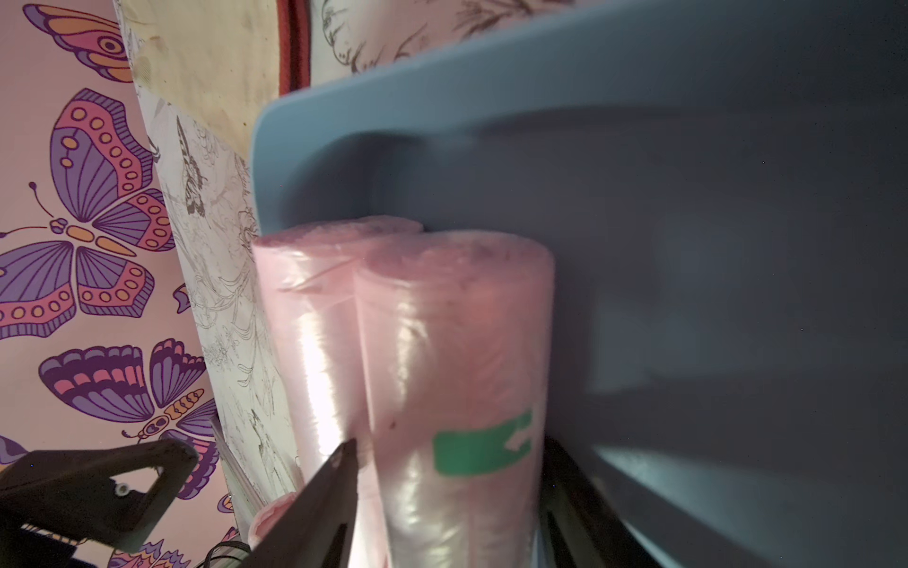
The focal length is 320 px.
Which vertical direction, in this photo, should the gripper move to put distance between itself and the pink roll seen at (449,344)?
Answer:
down
If you start at the pink roll and move toward the green sticker in the picture, do you go down or up?
Answer:
down
